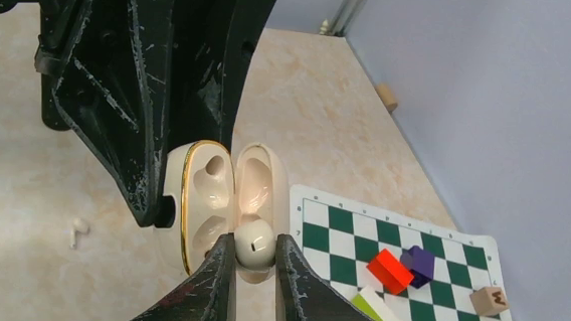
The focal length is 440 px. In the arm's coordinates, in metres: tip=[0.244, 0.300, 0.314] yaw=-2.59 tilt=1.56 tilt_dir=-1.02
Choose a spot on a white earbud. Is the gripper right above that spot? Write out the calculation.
White earbud: pixel (253, 232)
Going straight down, the gripper lands at: (259, 245)
Gap right in the image ~ -0.004 m
Gap up in the image ~ -0.001 m
Image right, in the arm's axes = (cos(yaw), sin(yaw)) = (cos(-2.59), sin(-2.59)) = (-0.852, -0.524)
Image up, in the arm's axes = (-sin(yaw), cos(yaw)) = (0.524, -0.852)
Move = gap right * image right + gap up * image up = -0.004 * (-0.852, -0.524) + (-0.001) * (0.524, -0.852) = (0.003, 0.003) m
Target = tip + move = (0.244, 0.300) + (0.003, 0.003) = (0.247, 0.303) m
Distance to move = sqrt(0.003**2 + 0.003**2) = 0.004 m
Lined up (within 0.02 m)? 0.004 < 0.02, so yes
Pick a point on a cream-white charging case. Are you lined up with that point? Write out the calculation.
Cream-white charging case: pixel (224, 196)
Going straight down, the gripper lands at: (259, 245)
Gap right in the image ~ -0.011 m
Gap up in the image ~ 0.024 m
Image right, in the arm's axes = (cos(yaw), sin(yaw)) = (cos(-2.59), sin(-2.59)) = (-0.852, -0.524)
Image up, in the arm's axes = (-sin(yaw), cos(yaw)) = (0.524, -0.852)
Move = gap right * image right + gap up * image up = -0.011 * (-0.852, -0.524) + 0.024 * (0.524, -0.852) = (0.022, -0.015) m
Target = tip + move = (0.244, 0.300) + (0.022, -0.015) = (0.266, 0.285) m
Distance to move = sqrt(0.022**2 + (-0.015)**2) = 0.027 m
Lined up (within 0.02 m)? 0.027 >= 0.02, so no
